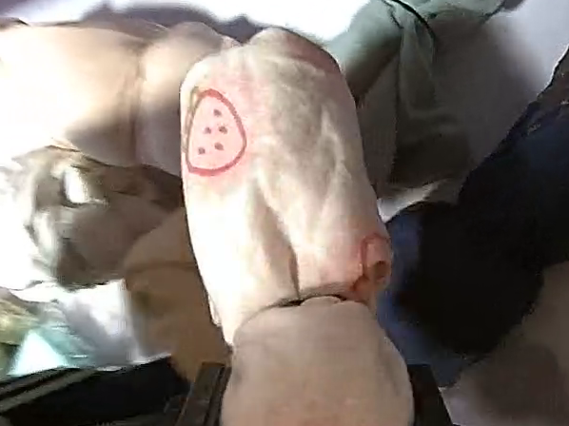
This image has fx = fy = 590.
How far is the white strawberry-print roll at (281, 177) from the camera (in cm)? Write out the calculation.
Physical size ≈ 4.0 cm
Edge pixels: (185, 202), (363, 157)
Size in pixels = √((363 − 185)² + (202 − 157)²) = 184 px
Distance = focal length × physical size / size in pixels = 590 × 4.0 / 184 = 12.8 cm
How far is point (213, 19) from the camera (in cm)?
26.4
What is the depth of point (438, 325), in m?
0.203
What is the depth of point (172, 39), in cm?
22.6
